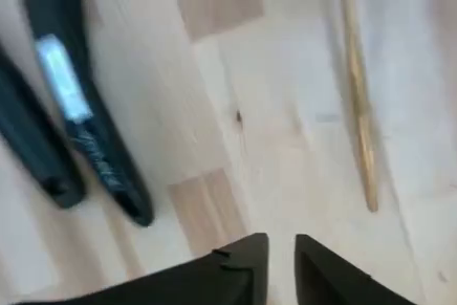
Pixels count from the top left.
[request] Estimate the camera's range to the thin golden stick.
(A) 0.191 m
(B) 0.359 m
(C) 0.675 m
[reply] (A) 0.191 m
[request] left or right of the gripper, the thin golden stick?
(A) right
(B) left
[reply] (A) right
[request] how should u move the fingers to reach the white label (side, height, depth)
(A) 0.104 m to the left / 0.056 m down / 0.078 m forward
(B) 0.104 m to the right / 0.056 m up / 0.078 m forward
(C) 0.104 m to the left / 0.056 m up / 0.078 m forward
(D) 0.104 m to the right / 0.056 m down / 0.078 m forward
[reply] (C) 0.104 m to the left / 0.056 m up / 0.078 m forward
